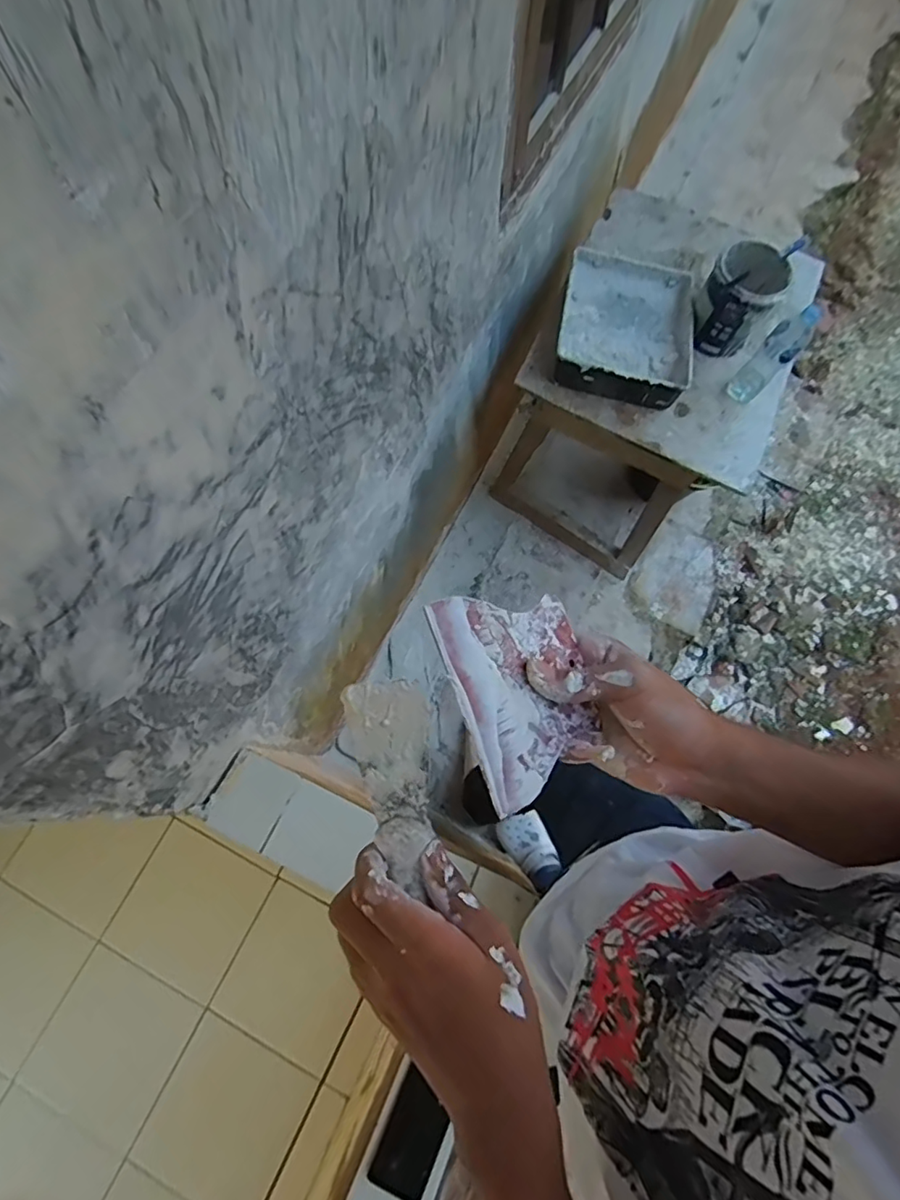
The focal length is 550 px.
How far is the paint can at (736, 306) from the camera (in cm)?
114.1
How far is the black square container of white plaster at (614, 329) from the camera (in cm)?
119.8
